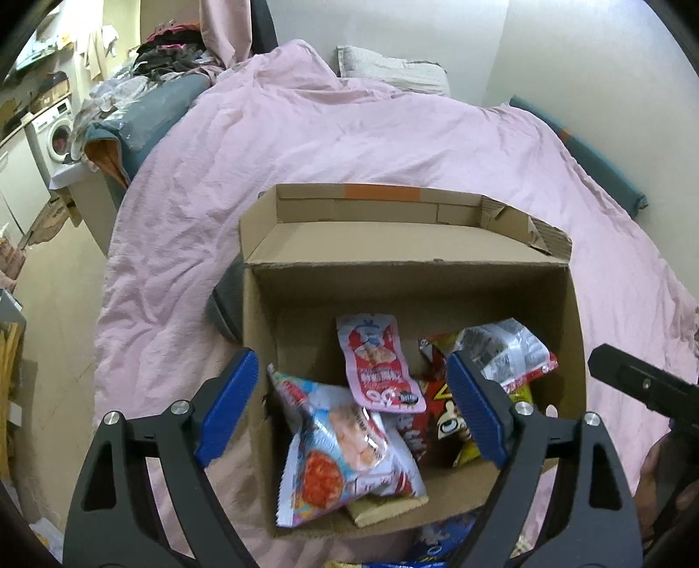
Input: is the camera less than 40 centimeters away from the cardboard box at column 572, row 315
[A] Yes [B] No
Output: [A] Yes
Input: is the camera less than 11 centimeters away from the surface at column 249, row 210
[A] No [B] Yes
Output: [A] No
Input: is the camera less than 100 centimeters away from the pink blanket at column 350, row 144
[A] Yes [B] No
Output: [A] Yes
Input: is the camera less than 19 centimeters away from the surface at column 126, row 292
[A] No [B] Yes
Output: [A] No
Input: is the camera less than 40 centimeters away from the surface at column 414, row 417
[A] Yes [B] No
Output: [A] Yes
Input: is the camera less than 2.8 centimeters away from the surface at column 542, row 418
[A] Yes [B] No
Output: [B] No
